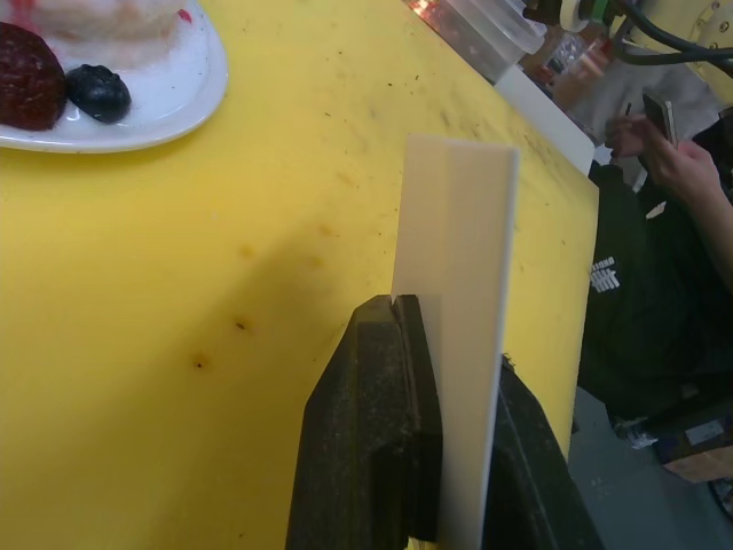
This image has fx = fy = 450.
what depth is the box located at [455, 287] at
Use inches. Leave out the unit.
2.5
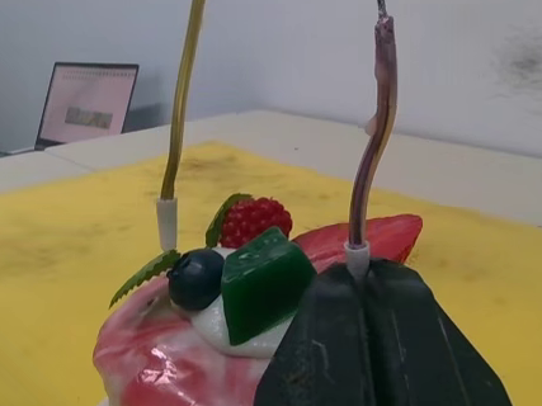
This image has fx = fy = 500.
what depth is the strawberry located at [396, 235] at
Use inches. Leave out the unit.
4.6
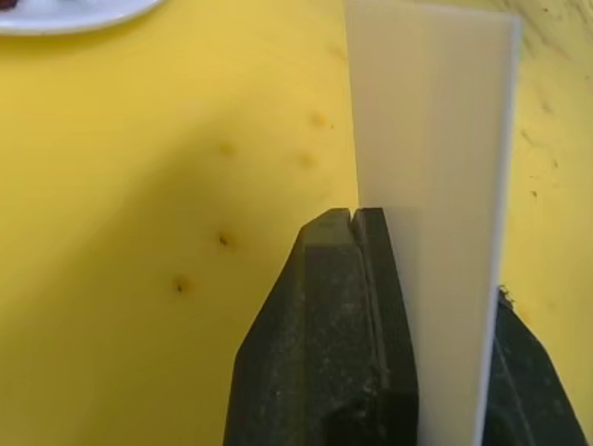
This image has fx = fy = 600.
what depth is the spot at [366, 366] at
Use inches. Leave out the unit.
2.4
